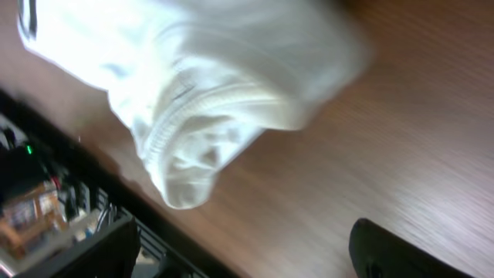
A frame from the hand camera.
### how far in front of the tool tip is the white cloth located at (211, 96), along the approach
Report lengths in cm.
7.0cm in the pointing direction.

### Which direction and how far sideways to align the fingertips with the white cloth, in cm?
1.9cm left, approximately.

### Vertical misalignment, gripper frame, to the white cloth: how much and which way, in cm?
3.3cm up.

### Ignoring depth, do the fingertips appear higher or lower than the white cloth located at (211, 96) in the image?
The fingertips are lower in the image.

